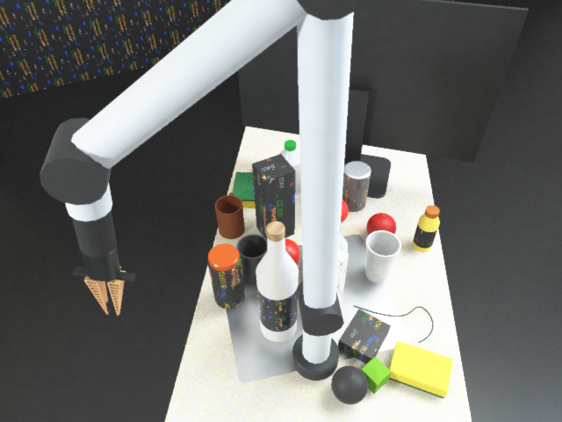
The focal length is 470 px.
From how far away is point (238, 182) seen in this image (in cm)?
124.6

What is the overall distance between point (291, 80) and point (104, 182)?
2.426 feet

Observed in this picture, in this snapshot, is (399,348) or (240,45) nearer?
(240,45)

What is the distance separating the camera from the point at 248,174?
49.90 inches

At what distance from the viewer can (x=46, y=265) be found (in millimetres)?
1945

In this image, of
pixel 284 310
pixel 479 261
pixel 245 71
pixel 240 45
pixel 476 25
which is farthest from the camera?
pixel 479 261

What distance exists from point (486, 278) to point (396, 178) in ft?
2.762

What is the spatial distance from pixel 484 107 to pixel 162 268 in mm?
1366

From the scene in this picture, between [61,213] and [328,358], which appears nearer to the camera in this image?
[328,358]

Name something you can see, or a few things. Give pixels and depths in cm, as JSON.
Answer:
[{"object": "bottle", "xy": [277, 287], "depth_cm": 81.8}, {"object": "cup", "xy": [378, 262], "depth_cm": 98.8}, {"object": "ball", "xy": [349, 385], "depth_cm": 82.1}, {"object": "mug", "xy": [251, 250], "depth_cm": 106.4}]

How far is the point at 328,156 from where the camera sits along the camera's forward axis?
525 mm

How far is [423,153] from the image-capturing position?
3.927 ft

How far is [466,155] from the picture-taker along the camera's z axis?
116.5cm

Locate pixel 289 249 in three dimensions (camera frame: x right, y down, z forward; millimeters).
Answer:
(18, 85, 1035)

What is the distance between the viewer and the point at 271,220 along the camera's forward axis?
1078 millimetres

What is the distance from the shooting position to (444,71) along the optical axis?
3.394ft

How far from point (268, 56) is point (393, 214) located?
0.502 meters

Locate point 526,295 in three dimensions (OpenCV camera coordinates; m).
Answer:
(0.949, 0.328, 1.808)
